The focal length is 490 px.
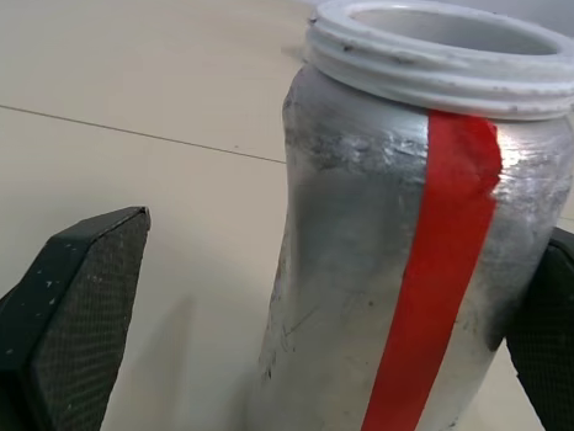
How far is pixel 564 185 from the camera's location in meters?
0.064

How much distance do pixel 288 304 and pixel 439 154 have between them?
0.115 feet

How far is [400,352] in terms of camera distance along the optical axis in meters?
0.072

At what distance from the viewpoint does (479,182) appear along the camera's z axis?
62 millimetres

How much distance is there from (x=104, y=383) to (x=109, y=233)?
23mm

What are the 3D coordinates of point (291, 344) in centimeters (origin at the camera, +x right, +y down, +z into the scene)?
(0.1, 2.2, 8.4)

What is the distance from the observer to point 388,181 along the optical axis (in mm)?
63

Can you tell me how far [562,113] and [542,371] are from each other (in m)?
0.039

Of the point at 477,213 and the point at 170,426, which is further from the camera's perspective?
the point at 170,426

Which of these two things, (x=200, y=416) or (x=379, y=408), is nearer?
(x=379, y=408)

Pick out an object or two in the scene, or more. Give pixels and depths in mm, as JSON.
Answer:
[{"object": "jar", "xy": [415, 267], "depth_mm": 66}]

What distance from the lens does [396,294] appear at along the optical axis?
0.069m

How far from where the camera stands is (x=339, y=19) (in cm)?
6.5

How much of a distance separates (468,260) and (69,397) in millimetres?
56

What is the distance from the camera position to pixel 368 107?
0.061 m

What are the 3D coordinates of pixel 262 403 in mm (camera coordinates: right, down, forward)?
(-5, 38, 101)

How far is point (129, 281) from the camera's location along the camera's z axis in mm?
88

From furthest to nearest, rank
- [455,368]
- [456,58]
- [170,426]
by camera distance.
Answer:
[170,426]
[455,368]
[456,58]
